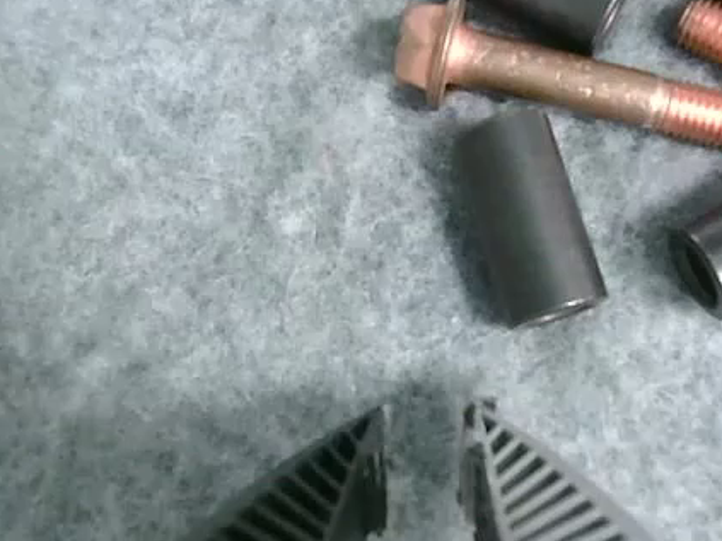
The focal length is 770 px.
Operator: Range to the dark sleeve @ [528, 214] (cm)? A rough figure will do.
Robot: 12 centimetres
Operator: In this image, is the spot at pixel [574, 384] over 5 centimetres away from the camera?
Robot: Yes
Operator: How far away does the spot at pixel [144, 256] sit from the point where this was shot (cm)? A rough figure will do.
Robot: 14 centimetres
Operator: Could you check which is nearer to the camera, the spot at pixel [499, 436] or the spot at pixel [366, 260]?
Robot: The spot at pixel [499, 436]
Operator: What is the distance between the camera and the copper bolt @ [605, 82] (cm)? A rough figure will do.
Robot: 13 centimetres
